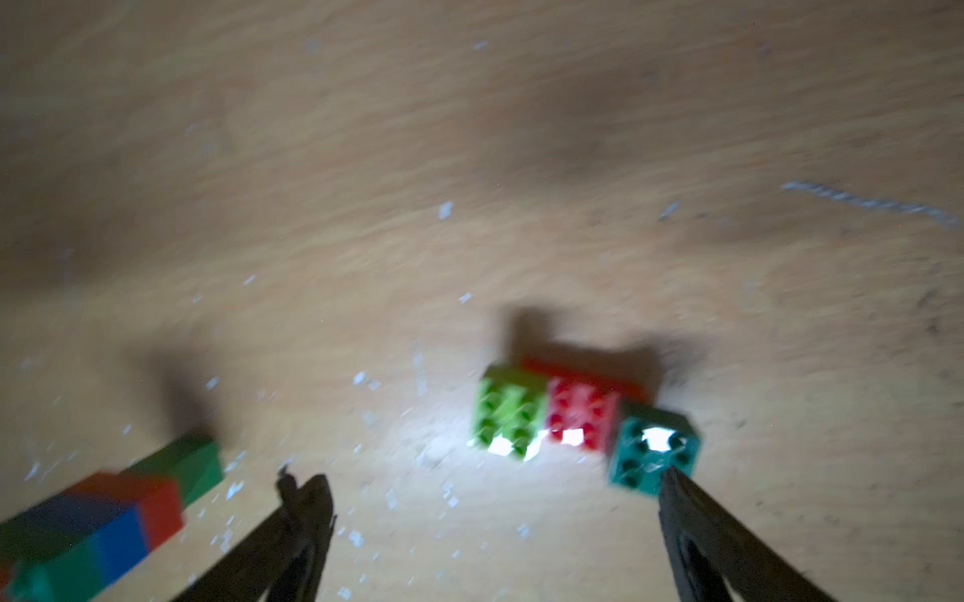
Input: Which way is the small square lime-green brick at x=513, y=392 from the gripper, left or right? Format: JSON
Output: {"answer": "right"}
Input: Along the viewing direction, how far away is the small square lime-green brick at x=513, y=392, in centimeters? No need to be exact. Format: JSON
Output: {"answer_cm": 15}
